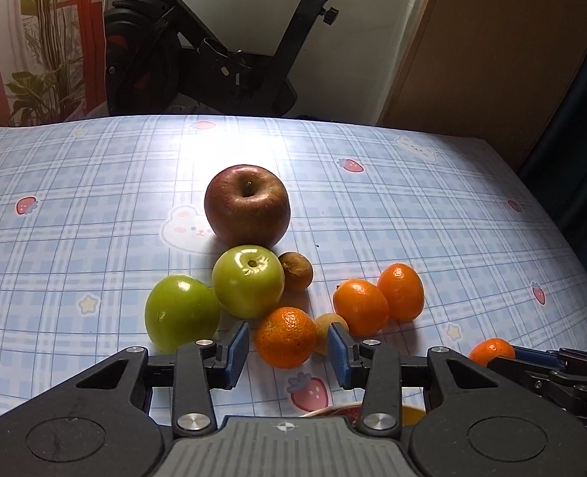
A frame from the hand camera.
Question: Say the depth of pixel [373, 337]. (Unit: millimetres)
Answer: 219 mm

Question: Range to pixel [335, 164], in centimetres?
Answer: 34.7 cm

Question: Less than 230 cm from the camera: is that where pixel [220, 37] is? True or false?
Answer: True

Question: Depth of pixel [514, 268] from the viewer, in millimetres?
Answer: 302 mm

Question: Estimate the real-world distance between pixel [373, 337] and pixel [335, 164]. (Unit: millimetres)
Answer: 201 mm

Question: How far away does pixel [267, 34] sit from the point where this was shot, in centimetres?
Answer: 104.2 cm

